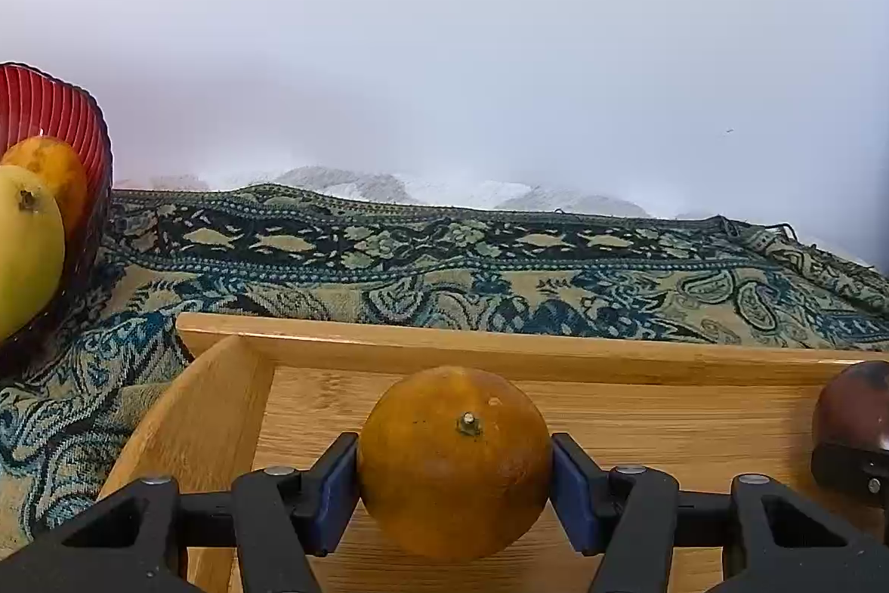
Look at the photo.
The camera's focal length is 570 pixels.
Can you estimate how wide the orange round fruit at x=454, y=453 actually is? Reply in plain English.
Best guess: 46 millimeters.
The orange round fruit at x=454, y=453 and the wooden tray at x=270, y=392: which of them is farther from the lens? Reply in plain English.
The wooden tray lies farther out.
